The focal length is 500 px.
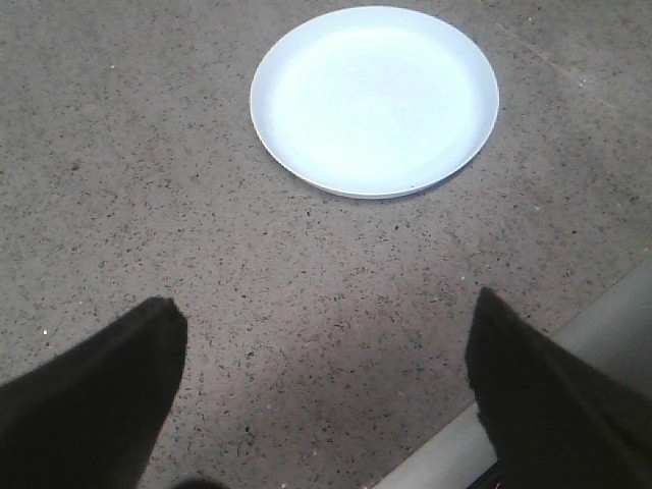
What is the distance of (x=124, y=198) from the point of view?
0.36 metres

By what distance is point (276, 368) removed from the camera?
297 mm

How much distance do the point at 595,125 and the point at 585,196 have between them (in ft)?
0.21

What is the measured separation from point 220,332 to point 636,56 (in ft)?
1.25

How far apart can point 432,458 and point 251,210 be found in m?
0.19

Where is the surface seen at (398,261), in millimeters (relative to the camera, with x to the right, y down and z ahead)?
(47, 26, 325)

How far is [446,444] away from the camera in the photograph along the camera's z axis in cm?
26.9

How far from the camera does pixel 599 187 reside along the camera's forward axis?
344 mm

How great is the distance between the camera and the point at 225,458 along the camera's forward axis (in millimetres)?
275

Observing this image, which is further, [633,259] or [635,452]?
[633,259]

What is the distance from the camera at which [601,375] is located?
81 mm

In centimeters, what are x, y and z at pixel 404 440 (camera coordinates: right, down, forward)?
(4.3, 11.9, 27.4)

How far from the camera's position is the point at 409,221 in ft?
1.11

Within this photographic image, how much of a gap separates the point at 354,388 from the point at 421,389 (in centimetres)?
3.8

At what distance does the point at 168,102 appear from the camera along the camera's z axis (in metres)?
0.41

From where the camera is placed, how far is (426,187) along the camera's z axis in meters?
0.35

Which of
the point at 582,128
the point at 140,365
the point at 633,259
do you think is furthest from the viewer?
the point at 582,128

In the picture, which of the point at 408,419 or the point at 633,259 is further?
the point at 633,259

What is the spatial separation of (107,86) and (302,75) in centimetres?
16.3

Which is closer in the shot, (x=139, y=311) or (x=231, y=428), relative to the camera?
(x=139, y=311)

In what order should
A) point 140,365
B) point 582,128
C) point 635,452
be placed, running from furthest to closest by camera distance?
1. point 582,128
2. point 140,365
3. point 635,452

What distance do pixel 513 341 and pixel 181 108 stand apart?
360 millimetres

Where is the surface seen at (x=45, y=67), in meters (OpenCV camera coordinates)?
(-0.242, -0.132, 0.432)
